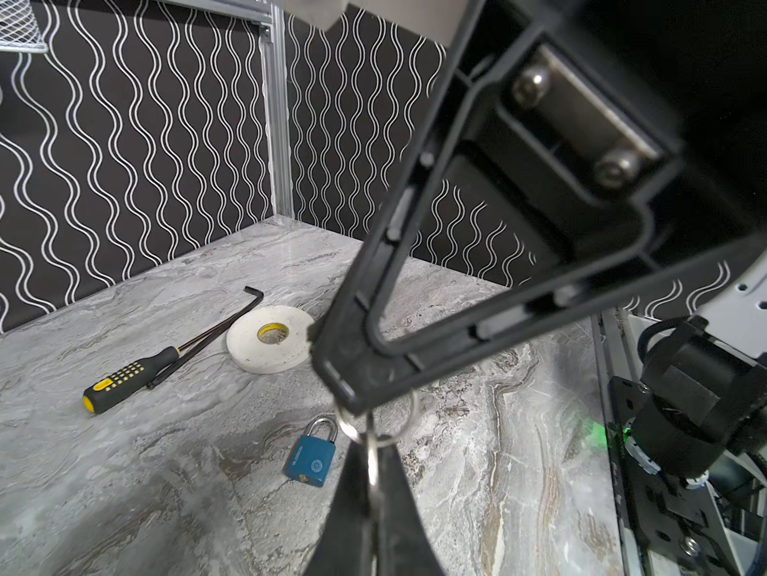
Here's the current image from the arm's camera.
In a camera frame with z pointing forward, is the z-offset from the white tape roll to the silver key at (373,468) negative or positive?
1: negative 2: positive
1: negative
In top-left-origin pixel coordinates, would checking whether the y of the blue padlock is below the y of the white tape roll numerically return true?
1: yes 2: no
2: no
A robot must reject the incorrect claim about distance to the camera. Which does it reject: the white tape roll is nearer or the silver key at (373,468) is nearer?
1: the white tape roll is nearer 2: the silver key is nearer
1: the white tape roll is nearer
Which side of the hex key at (223,324) is the silver key at (373,468) not on, left or right?
1: right 2: left
2: left
